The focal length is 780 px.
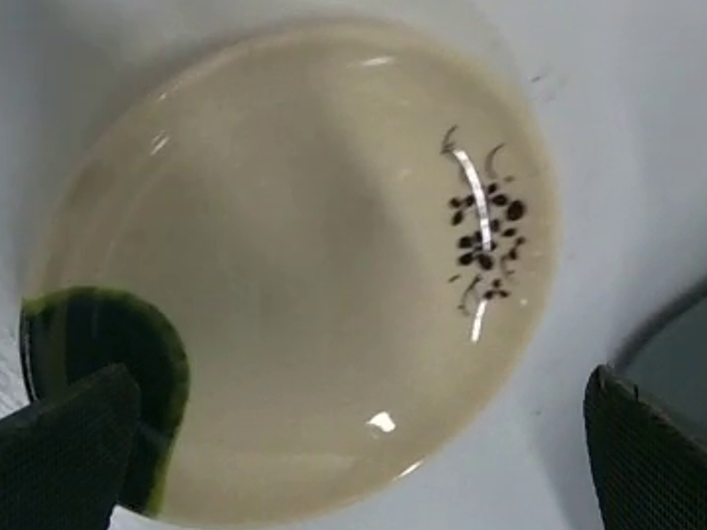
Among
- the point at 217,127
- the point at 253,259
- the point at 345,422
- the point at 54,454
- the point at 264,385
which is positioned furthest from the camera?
the point at 345,422

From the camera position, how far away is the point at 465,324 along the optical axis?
0.861ft

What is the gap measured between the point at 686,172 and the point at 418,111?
0.388ft

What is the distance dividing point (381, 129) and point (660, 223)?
128 mm

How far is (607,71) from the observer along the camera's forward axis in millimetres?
241

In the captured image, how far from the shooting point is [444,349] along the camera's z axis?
264 millimetres

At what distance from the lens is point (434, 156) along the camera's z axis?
227 mm

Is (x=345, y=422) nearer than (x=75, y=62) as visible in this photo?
No

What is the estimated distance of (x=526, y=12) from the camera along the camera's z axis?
219 millimetres

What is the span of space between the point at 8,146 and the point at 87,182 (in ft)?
0.062

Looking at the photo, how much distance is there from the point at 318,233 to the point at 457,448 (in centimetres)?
11.5

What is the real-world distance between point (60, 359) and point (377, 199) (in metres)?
0.096

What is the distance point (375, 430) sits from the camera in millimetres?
267

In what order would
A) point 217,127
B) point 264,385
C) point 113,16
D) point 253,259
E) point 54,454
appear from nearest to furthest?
1. point 54,454
2. point 113,16
3. point 217,127
4. point 253,259
5. point 264,385

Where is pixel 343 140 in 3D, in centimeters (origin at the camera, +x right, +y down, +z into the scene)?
(-0.2, -3.4, 21.3)

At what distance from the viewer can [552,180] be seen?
251mm

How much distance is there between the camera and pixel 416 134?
0.222 m

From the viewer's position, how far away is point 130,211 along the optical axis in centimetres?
19.6

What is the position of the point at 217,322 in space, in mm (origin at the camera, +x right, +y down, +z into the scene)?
(-38, 16, 221)

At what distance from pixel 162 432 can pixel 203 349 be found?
0.028m

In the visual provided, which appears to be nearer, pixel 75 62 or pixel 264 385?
pixel 75 62

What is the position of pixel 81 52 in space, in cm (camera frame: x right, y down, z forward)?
(-6.0, -4.7, 17.5)
